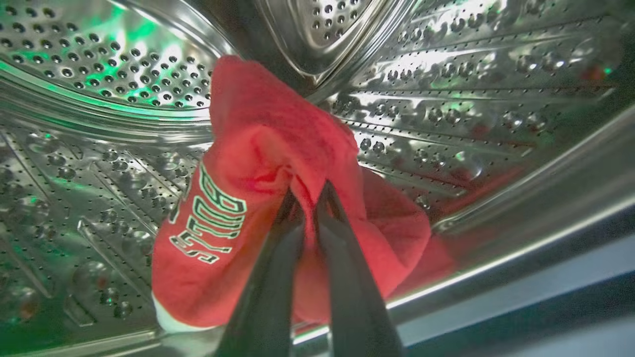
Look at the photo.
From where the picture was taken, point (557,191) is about 11.8 cm away.
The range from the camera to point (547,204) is 11.9 cm.
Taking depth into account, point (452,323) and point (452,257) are 3.3 cm apart.
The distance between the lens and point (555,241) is 10.6 cm.
